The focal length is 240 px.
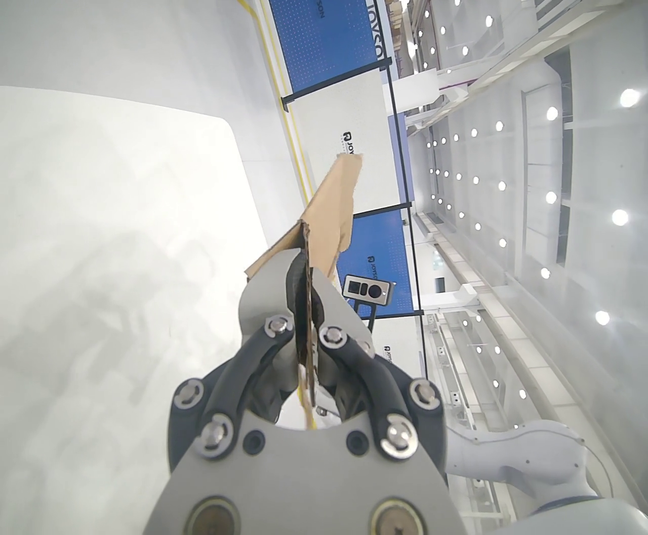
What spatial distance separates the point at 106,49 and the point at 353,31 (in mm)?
2398

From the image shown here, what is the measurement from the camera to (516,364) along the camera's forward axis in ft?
14.072

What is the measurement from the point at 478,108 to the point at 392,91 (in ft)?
13.963

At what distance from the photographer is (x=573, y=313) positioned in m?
3.637

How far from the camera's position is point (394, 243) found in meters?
2.982

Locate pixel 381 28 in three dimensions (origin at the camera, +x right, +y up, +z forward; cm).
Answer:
(69.7, 235.0, 218.3)

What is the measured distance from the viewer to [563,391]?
3.576 metres

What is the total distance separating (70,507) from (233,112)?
2.045m

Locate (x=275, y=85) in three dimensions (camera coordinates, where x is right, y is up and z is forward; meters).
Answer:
(-0.365, 1.992, 2.521)

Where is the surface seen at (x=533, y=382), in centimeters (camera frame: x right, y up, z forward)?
(385.0, -188.9, 390.0)

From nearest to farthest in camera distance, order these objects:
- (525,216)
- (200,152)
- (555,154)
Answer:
(200,152), (555,154), (525,216)

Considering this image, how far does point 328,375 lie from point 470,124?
7385 mm

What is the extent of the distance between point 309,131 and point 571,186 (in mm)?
4048

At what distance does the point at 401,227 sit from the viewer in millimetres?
2886

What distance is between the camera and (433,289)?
5.824 meters

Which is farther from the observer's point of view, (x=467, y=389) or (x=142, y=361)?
(x=467, y=389)

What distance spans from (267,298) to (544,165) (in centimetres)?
570.6

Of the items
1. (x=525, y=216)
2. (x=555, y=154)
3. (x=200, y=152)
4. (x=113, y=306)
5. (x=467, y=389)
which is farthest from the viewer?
(x=467, y=389)

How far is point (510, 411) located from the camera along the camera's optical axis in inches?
182.05

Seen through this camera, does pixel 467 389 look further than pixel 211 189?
Yes

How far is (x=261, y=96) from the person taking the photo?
7.134ft

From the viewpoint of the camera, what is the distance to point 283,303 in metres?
0.094
